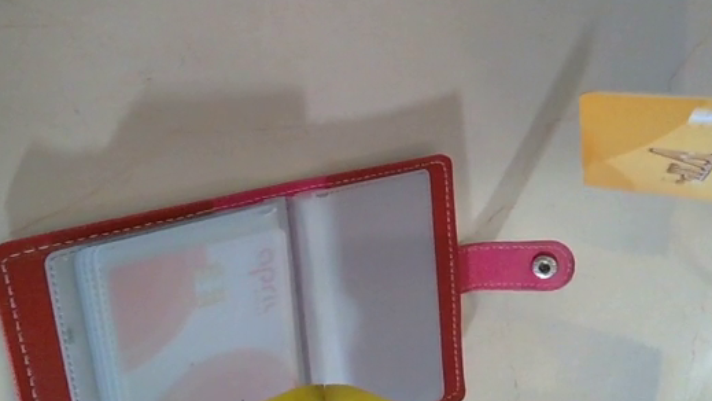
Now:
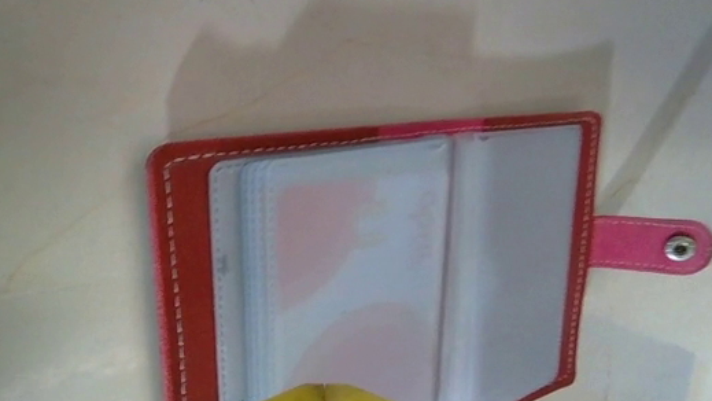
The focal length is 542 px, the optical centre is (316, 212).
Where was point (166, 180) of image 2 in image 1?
[5, 273]
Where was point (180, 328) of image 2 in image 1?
[35, 394]
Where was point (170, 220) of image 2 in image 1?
[13, 305]
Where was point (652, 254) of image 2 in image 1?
[522, 274]
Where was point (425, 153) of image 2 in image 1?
[257, 217]
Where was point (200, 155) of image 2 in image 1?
[36, 249]
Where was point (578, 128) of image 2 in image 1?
[426, 172]
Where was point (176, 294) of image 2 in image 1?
[27, 366]
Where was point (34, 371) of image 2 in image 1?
out of view
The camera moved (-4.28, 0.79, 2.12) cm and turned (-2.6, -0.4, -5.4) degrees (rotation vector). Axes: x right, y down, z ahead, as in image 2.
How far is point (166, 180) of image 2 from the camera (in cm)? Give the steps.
Same point in image 1: (5, 273)
Lens distortion: small
With the camera's turn undone = (5, 273) rotated by (2.6, 0.4, 5.4) degrees = (8, 219)
Shift in x = 8 - 166 = -158 px
Pixels from centre = 8 - 316 = -308 px
Depth = (focal length × move right - pixels from centre × move ahead) / shift = (542 × (-4.28) - (-308) × 2.12) / (-158) = (-2319.76 - (-652.96)) / (-158) = -1666.8 / (-158) = 10.5 cm
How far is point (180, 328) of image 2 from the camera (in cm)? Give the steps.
Same point in image 1: (35, 394)
Lens distortion: small
With the camera's turn undone = (35, 394) rotated by (2.6, 0.4, 5.4) degrees = (29, 340)
Shift in x = 29 - 180 = -151 px
Pixels from centre = 29 - 316 = -287 px
Depth = (focal length × move right - pixels from centre × move ahead) / shift = (542 × (-4.28) - (-287) × 2.12) / (-151) = (-2319.76 - (-608.44)) / (-151) = -1711.32 / (-151) = 11.3 cm
